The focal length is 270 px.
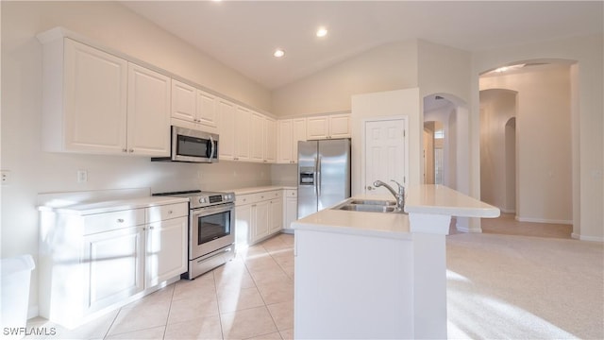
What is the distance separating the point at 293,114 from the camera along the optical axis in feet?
18.0

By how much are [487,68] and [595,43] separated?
154 cm

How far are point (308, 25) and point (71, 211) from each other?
3504 mm

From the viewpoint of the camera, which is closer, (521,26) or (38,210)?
(38,210)

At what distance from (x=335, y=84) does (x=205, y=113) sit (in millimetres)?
2718

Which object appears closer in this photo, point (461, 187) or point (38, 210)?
point (38, 210)

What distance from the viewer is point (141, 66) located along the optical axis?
8.68 feet

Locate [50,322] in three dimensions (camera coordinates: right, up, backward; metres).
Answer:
(-1.94, -1.18, -2.06)

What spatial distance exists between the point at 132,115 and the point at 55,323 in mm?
1800

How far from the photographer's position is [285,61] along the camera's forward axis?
15.7ft

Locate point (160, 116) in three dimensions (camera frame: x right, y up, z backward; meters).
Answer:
(-1.51, 0.57, -2.86)

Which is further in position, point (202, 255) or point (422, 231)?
point (202, 255)

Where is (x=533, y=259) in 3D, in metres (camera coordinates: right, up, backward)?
(3.04, -1.17, -3.50)

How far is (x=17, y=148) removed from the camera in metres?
2.07

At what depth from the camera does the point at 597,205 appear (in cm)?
436

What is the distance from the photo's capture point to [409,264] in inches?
50.1

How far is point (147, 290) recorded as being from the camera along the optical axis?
251 centimetres

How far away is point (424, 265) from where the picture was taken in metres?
1.18

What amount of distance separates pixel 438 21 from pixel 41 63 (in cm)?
475

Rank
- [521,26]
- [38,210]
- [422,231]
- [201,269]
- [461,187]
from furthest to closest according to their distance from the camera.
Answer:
[461,187] > [521,26] > [201,269] > [38,210] > [422,231]

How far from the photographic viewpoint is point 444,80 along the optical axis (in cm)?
472

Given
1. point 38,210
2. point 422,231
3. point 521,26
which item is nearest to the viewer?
point 422,231

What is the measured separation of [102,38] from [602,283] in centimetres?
564
